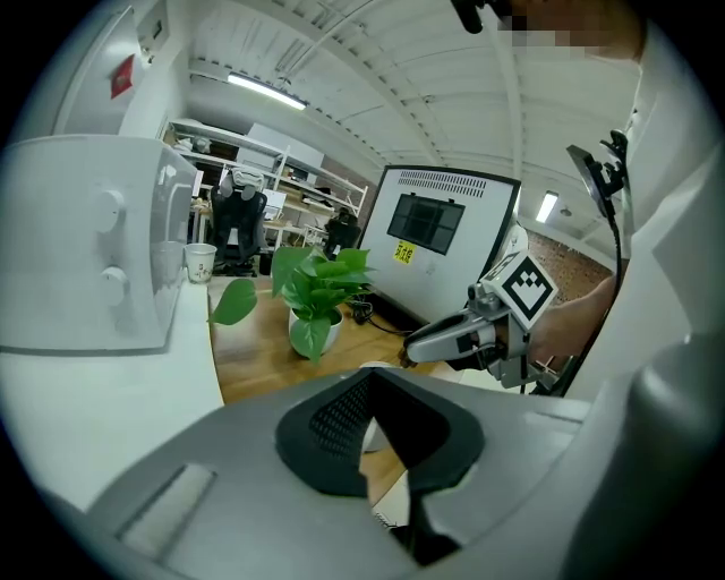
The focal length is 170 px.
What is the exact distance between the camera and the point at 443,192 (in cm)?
39.6

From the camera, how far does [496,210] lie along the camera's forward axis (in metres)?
0.314

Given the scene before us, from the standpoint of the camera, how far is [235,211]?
47.86 inches

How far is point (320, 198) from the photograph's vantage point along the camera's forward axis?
10.369 ft

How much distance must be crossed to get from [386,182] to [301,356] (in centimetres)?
56.4

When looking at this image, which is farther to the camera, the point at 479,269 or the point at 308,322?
the point at 479,269

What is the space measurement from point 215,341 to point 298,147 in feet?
14.453

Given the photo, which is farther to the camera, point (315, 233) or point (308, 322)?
point (315, 233)

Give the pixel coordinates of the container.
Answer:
(369,431)

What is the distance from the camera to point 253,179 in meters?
1.143

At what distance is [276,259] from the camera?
0.550 ft

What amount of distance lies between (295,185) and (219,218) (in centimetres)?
186.7

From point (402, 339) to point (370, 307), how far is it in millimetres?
130

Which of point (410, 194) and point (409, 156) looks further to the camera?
point (409, 156)

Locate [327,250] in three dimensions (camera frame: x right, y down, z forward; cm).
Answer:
(-62.3, -62.7, 274.4)

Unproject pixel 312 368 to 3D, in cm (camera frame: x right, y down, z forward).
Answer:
(-9.4, 14.0, 27.7)

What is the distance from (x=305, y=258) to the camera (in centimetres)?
14.2

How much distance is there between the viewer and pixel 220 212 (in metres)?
1.169
